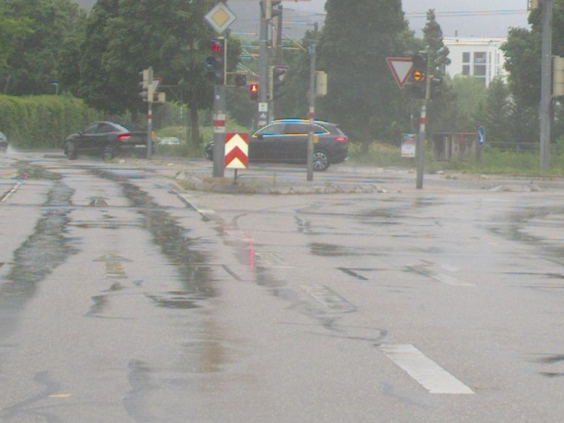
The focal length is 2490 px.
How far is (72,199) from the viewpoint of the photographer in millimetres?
60116

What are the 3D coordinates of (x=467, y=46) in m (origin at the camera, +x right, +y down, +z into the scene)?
(4.47, -3.98, 59.92)

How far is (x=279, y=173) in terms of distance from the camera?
53187 mm

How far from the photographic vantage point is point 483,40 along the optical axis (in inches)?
2356

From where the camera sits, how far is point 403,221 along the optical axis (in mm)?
60250

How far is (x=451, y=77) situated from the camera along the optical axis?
196ft

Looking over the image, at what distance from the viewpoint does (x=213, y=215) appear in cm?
6044

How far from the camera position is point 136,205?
6023cm

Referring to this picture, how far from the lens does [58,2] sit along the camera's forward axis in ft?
196

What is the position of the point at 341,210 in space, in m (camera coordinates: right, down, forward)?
(1.45, -0.04, 60.46)

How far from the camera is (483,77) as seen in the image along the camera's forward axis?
59910 mm
